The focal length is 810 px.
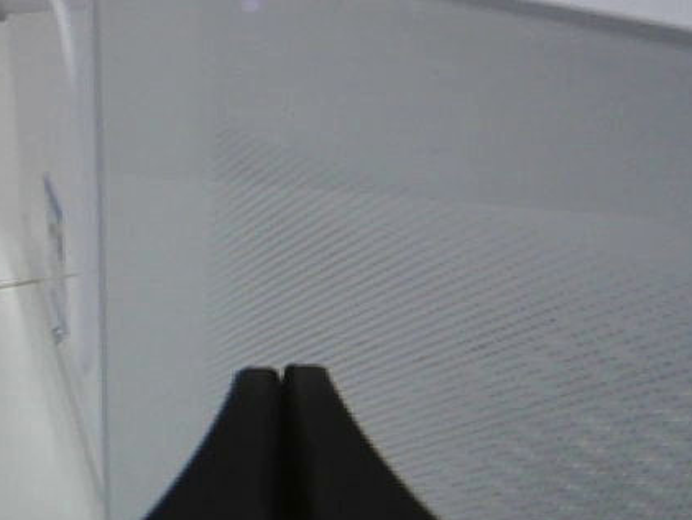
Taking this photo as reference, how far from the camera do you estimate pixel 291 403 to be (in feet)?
0.344

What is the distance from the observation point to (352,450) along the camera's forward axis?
9.4 centimetres

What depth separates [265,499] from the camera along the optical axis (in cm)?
8.6

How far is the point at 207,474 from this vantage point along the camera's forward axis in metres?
0.087

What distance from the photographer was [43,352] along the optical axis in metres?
0.446

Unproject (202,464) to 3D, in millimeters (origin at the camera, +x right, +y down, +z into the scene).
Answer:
(-16, 22, 89)

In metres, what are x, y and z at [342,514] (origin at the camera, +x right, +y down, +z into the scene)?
(0.000, 0.025, 0.081)

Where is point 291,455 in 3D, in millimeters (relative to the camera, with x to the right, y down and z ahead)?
(-6, 23, 97)

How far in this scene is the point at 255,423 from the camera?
98 millimetres

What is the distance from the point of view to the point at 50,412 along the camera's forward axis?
0.411 m

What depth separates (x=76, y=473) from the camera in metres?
0.379

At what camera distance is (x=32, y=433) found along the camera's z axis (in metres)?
0.398
